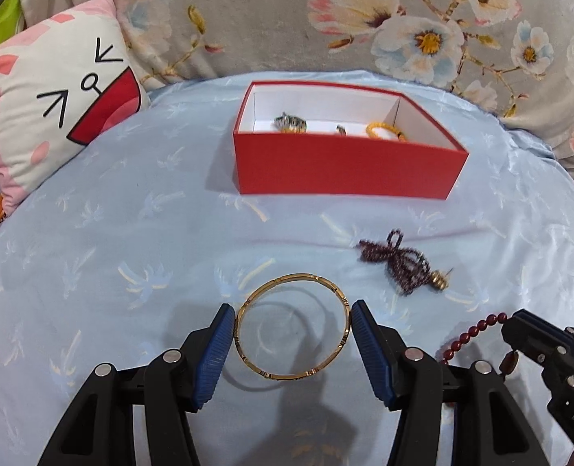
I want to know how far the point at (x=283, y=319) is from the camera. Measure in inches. 6.1 in
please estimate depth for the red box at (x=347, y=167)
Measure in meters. 0.214 m
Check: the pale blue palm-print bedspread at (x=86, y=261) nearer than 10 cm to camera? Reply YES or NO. NO
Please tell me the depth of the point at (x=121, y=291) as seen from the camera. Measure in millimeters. 160 mm
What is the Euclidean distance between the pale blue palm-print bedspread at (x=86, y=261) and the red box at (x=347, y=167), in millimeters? 254 mm
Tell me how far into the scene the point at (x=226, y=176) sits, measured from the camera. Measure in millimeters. 255 mm
